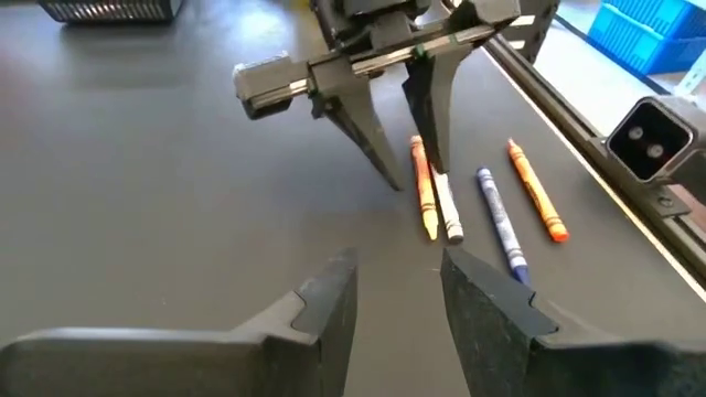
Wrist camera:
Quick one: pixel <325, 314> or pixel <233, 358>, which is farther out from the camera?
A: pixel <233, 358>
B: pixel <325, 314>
B
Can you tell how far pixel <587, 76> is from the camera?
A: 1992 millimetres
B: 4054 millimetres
A
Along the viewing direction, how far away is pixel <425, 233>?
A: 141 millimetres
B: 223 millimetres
B
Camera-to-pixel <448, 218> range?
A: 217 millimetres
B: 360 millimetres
A
